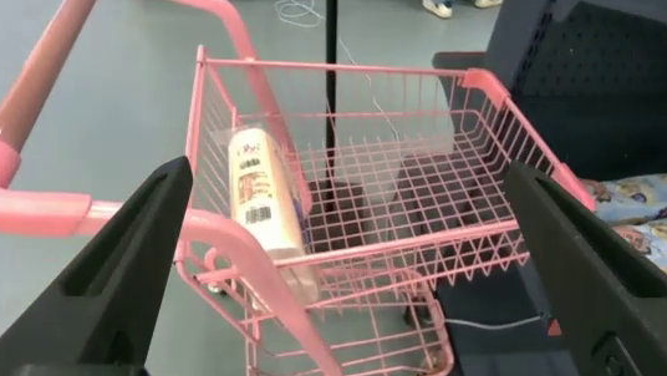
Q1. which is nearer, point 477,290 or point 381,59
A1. Point 477,290 is closer to the camera.

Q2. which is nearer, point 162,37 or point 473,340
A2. Point 473,340 is closer to the camera.

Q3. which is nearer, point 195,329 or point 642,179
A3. Point 642,179 is closer to the camera.

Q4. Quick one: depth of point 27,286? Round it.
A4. It's about 45 inches away.

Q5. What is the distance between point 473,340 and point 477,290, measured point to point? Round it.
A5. Straight line: 5 inches.

